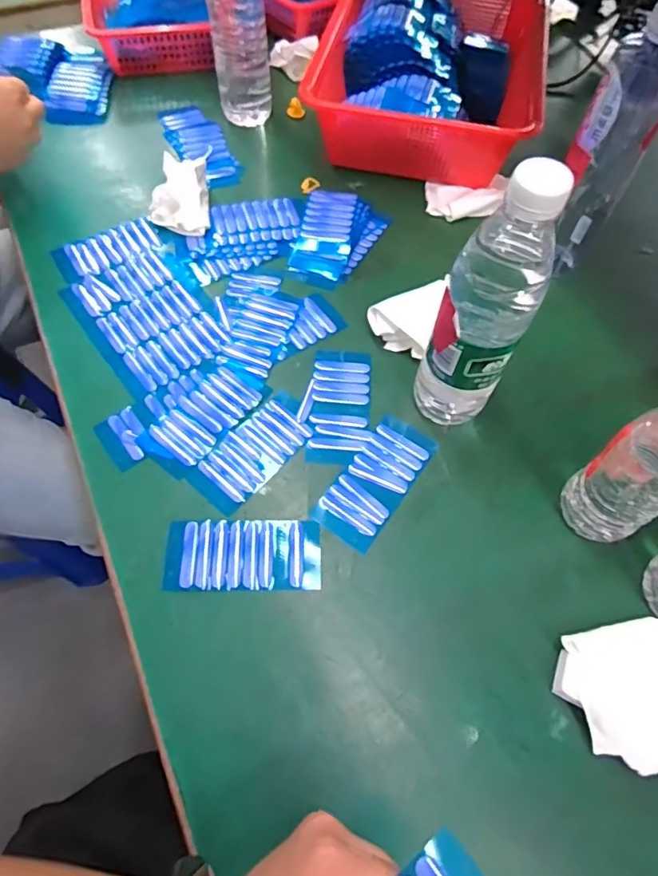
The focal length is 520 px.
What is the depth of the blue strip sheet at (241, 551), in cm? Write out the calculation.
Opposite edges: (165, 555), (321, 555)
Physical size ≈ 12.2 cm
Size in the image = 321 - 165 = 156 px
Distance = focal length * physical size / size in the image = 520 * 12.2 / 156 = 40.7 cm
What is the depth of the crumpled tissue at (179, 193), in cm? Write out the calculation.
Opposite edges: (171, 153), (171, 231)
Physical size ≈ 8.7 cm
Size in the image = 231 - 153 = 78 px
Distance = focal length * physical size / size in the image = 520 * 8.7 / 78 = 58.0 cm
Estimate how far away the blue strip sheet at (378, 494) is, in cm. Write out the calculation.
Opposite edges: (395, 419), (321, 527)
Physical size ≈ 11.2 cm
Size in the image = sqrt((395 - 321)^2 + (527 - 419)^2) = 131 px
Distance = focal length * physical size / size in the image = 520 * 11.2 / 131 = 44.5 cm
